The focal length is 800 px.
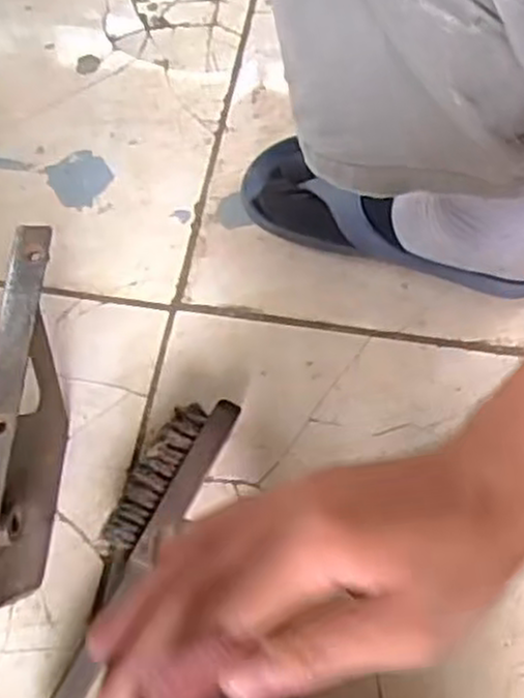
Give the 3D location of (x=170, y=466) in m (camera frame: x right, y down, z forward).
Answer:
(-0.060, 0.079, 0.580)

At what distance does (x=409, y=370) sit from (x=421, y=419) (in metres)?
0.040

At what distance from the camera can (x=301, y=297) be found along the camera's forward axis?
0.638 m

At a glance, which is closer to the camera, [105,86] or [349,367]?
[349,367]

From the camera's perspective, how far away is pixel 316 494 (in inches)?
10.82

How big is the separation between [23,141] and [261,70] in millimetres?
214

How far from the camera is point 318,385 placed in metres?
0.617

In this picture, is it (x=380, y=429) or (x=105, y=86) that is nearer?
(x=380, y=429)

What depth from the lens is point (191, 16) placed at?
28.91 inches

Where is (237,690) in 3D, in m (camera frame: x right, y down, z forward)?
(-0.006, 0.105, 0.267)

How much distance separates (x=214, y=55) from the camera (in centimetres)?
71.5

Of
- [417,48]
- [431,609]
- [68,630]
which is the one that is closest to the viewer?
[431,609]

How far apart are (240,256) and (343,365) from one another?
0.407 feet

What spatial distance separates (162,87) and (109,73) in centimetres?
5.2

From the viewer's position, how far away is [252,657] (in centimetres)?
26.6

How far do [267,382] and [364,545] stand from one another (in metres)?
0.357

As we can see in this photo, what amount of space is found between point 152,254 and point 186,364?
0.323ft

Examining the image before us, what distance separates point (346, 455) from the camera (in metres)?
0.592

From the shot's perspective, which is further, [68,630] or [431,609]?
[68,630]

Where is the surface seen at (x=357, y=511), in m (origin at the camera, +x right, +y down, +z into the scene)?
(0.033, 0.053, 0.272)

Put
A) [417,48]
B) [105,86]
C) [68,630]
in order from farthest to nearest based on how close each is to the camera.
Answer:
[105,86] > [68,630] > [417,48]

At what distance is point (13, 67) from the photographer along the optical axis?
721 mm

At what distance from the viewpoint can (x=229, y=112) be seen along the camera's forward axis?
0.695 meters
